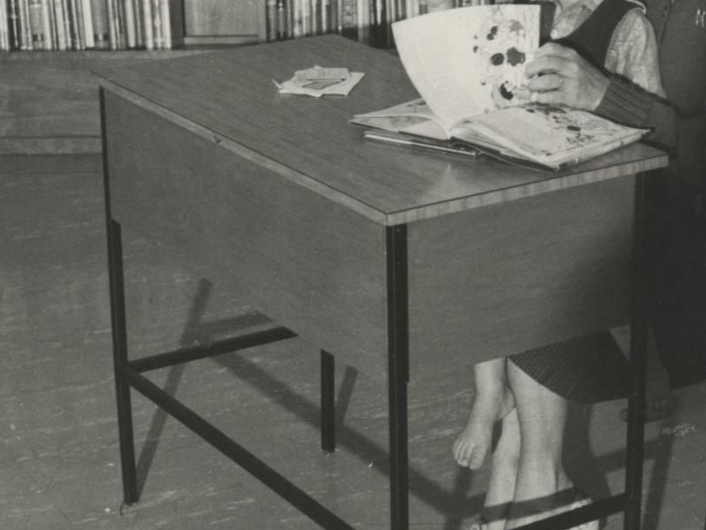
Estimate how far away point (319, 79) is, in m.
2.412
